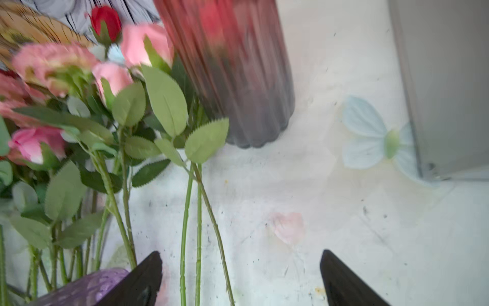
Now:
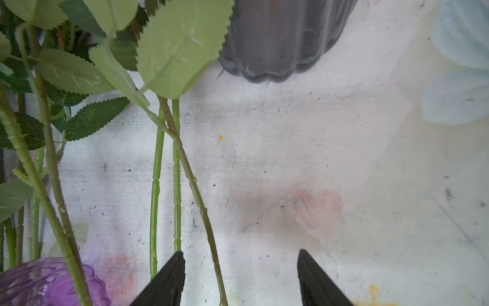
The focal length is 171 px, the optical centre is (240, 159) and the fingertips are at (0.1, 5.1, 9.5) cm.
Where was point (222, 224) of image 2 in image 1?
[227, 239]
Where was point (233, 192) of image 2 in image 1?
[234, 217]
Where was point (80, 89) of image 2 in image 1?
[141, 156]
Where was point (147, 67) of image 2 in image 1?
[189, 151]
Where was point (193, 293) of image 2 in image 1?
[208, 292]
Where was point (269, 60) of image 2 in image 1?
[250, 139]
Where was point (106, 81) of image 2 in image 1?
[158, 150]
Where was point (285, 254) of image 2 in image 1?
[269, 258]
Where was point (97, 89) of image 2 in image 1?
[150, 155]
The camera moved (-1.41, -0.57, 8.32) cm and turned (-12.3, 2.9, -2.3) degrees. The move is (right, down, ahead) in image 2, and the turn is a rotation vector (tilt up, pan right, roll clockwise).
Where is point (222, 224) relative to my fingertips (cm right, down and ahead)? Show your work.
Match in image 1: (227, 239)
Lens distortion: small, but non-square pixels can throw off triangulation
Estimated depth ~ 13.8 cm
Right of the camera ~ -1.4 cm
Down from the camera ~ 4.9 cm
From the fingertips = (right, down, depth) - fingertips = (-1.4, 4.9, 13.8) - (0.1, 5.1, 9.5) = (-1.5, -0.2, 4.3) cm
Would the fingertips close on that exact spot? no
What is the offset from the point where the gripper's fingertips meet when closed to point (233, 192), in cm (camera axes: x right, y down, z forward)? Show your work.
Match in image 1: (234, 217)
Lens distortion: small, but non-square pixels can throw off triangulation
Estimated depth ~ 13.8 cm
Right of the camera ~ -0.5 cm
Down from the camera ~ 2.5 cm
From the fingertips = (right, down, depth) - fingertips = (-0.5, 2.5, 13.8) - (0.1, 5.1, 9.5) = (-0.6, -2.6, 4.3) cm
Would the fingertips close on that exact spot? no
